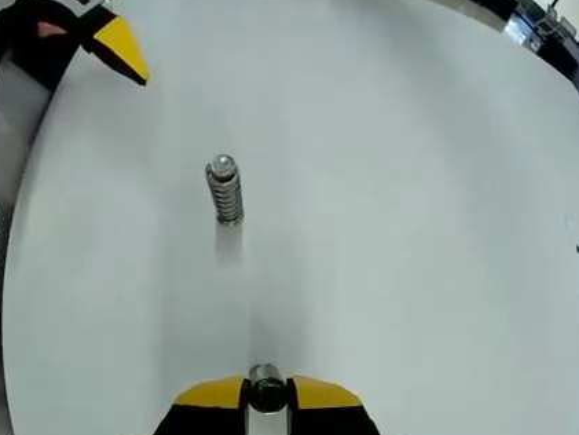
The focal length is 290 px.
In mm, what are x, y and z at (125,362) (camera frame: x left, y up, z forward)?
(93, -82, 133)

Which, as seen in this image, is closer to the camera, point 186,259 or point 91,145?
point 186,259

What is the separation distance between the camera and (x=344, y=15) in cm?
30.3

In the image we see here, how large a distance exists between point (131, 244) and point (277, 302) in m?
0.10

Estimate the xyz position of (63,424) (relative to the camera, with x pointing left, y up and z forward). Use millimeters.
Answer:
(141, -128, 107)

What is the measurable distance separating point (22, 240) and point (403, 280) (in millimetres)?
275

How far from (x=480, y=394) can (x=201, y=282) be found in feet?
0.71

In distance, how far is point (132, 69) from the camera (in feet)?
0.43

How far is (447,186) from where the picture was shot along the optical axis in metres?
0.21

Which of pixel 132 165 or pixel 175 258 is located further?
pixel 132 165

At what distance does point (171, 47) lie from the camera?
240 mm

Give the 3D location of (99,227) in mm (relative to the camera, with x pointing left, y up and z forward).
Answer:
(124, -4, 162)

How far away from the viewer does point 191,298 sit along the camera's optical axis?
0.507ft

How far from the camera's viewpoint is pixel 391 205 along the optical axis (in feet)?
0.65

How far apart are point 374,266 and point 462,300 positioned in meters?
0.08

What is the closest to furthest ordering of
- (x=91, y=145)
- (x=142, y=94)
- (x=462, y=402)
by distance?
(x=462, y=402) → (x=91, y=145) → (x=142, y=94)

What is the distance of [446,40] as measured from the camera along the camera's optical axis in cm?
33.2

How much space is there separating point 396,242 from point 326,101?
4.96 inches

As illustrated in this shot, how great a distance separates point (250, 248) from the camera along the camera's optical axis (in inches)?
6.72

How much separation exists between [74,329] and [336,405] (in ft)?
0.52

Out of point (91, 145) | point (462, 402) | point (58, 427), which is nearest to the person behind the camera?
point (58, 427)

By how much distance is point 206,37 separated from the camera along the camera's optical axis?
0.25m
